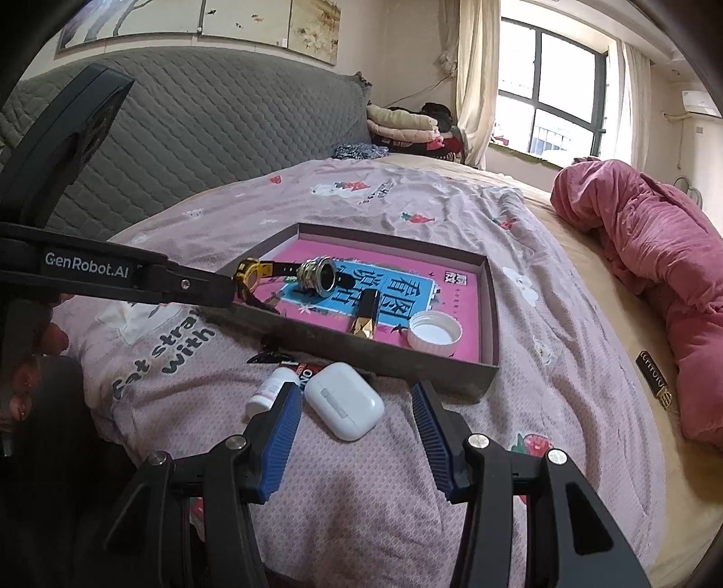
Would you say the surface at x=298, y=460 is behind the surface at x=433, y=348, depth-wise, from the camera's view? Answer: No
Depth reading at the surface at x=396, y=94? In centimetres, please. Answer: I'd say 209.3 centimetres.
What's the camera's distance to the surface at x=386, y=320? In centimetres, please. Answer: Maybe 27.9 centimetres.
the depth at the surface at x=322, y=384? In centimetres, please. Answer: It's 20.1 centimetres away.
